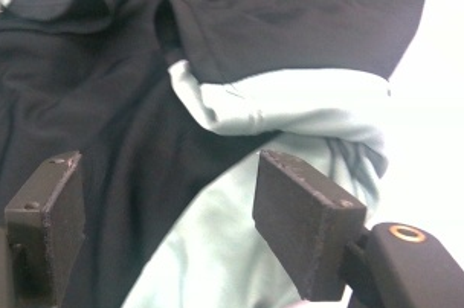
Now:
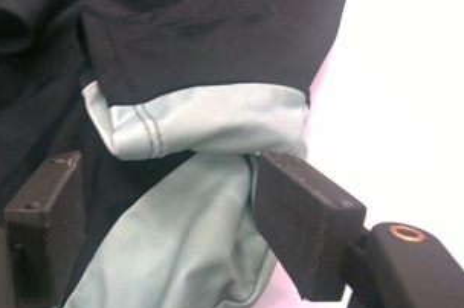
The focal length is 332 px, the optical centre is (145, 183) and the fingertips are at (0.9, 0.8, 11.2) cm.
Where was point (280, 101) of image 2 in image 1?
[364, 87]
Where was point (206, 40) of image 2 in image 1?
[292, 26]
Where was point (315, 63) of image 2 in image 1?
[397, 51]
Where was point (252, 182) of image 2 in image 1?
[333, 164]
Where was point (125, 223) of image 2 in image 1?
[206, 198]
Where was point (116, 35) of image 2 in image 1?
[203, 18]
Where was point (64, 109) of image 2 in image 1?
[143, 87]
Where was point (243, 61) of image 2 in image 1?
[329, 47]
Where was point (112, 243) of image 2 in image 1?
[192, 216]
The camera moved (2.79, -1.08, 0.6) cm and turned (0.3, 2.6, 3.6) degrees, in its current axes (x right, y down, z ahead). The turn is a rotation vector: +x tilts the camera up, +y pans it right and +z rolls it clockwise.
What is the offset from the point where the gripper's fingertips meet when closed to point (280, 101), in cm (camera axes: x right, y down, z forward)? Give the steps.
Same point in image 1: (364, 87)
Lens distortion: small
Without the rotation = (364, 87) rotated by (-0.3, -2.6, -3.6) degrees = (337, 79)
Parallax in x = 337 - 280 = 57 px
Pixels from centre = 337 - 145 = 192 px
Depth = (focal length · move right - pixels from centre · move ahead) / parallax = (332 · 2.79 - 192 · 0.6) / 57 = (926.28 - 115.2) / 57 = 811.08 / 57 = 14.2 cm
Right of the camera = (x - centre x) · depth / focal length = (280 - 145) · 14.2 / 332 = 5.8 cm
Down from the camera = (y - centre y) · depth / focal length = (101 - 183) · 14.2 / 332 = -3.5 cm
Offset = (right, down, depth) - fingertips = (5.8, -3.5, 14.2) - (0.9, 0.8, 11.2) = (4.9, -4.3, 3.0) cm
Between the fingers? no
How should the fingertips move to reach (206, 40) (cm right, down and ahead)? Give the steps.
Same point in image 1: (292, 26)
Lens distortion: small
Without the rotation = (292, 26) rotated by (-0.3, -2.6, -3.6) degrees = (264, 23)
Parallax in x = 264 - 206 = 58 px
Pixels from centre = 264 - 145 = 119 px
Depth = (focal length · move right - pixels from centre · move ahead) / parallax = (332 · 2.79 - 119 · 0.6) / 58 = (926.28 - 71.4) / 58 = 854.88 / 58 = 14.7 cm
Right of the camera = (x - centre x) · depth / focal length = (206 - 145) · 14.7 / 332 = 2.7 cm
Down from the camera = (y - centre y) · depth / focal length = (40 - 183) · 14.7 / 332 = -6.3 cm
Offset = (right, down, depth) - fingertips = (2.7, -6.3, 14.7) - (0.9, 0.8, 11.2) = (1.8, -7.1, 3.5) cm
Between the fingers? no
